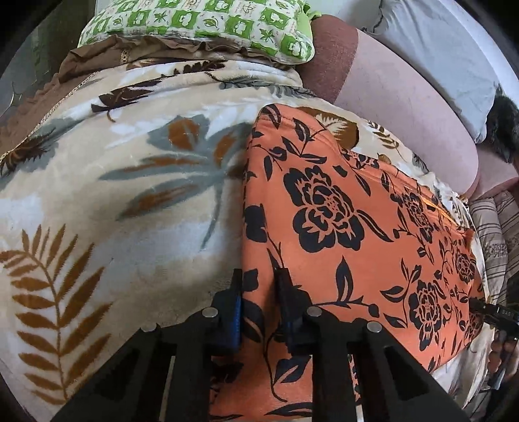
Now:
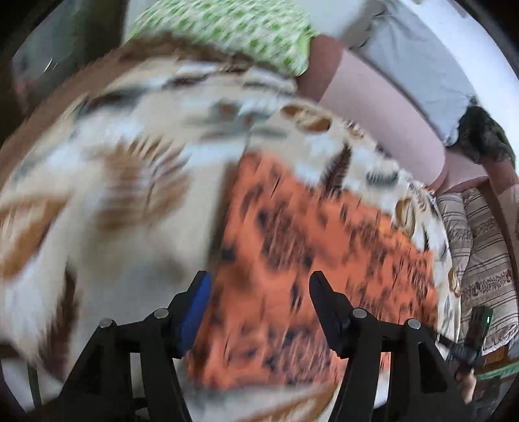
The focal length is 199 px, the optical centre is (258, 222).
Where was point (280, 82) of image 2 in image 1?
[278, 74]
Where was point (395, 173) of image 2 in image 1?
[437, 192]
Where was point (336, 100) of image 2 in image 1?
[358, 97]
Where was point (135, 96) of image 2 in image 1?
[56, 137]
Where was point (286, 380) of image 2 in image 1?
out of view
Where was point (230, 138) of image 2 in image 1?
[182, 200]
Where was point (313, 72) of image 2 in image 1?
[323, 59]
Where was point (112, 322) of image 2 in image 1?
on the gripper
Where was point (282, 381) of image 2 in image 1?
out of view
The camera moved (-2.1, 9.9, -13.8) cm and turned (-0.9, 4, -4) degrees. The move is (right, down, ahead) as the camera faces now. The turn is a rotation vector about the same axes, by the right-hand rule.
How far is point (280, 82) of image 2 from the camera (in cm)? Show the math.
Same point in image 1: (278, 74)
Lens distortion: too large to triangulate
Estimated depth ≈ 40.4 cm
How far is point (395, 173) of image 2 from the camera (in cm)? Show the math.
Same point in image 1: (437, 192)
Lens distortion: too large to triangulate
Estimated depth ≈ 47.1 cm
